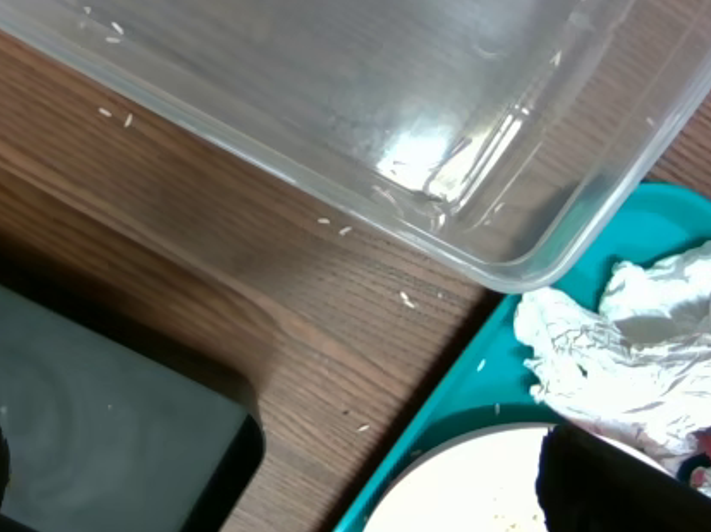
How far is the teal tray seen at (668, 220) from my fingertips? Reply in plain English.
Answer: Measured at the fingertips, my distance to the teal tray is 10.2 in.
